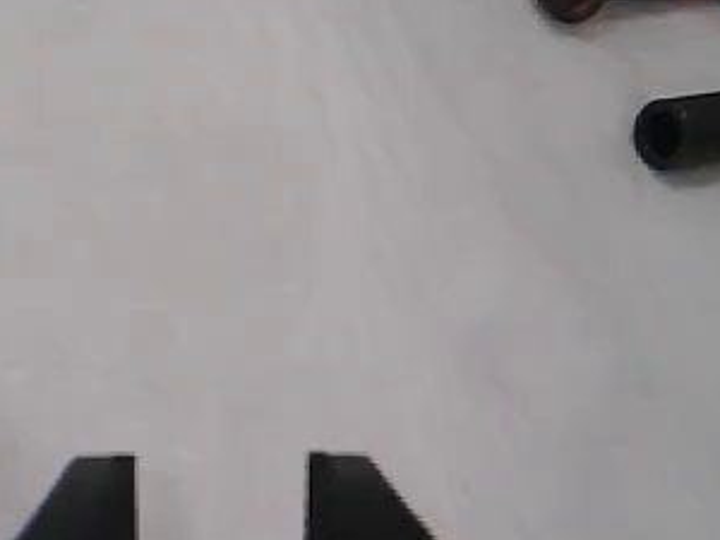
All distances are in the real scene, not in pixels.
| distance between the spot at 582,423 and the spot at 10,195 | 12.1 centimetres |
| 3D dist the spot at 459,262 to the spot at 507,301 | 1.3 centimetres |
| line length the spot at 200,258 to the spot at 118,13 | 6.3 centimetres |
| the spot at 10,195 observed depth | 21.8 centimetres |
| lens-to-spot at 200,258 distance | 22.8 centimetres |
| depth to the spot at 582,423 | 24.5 centimetres |
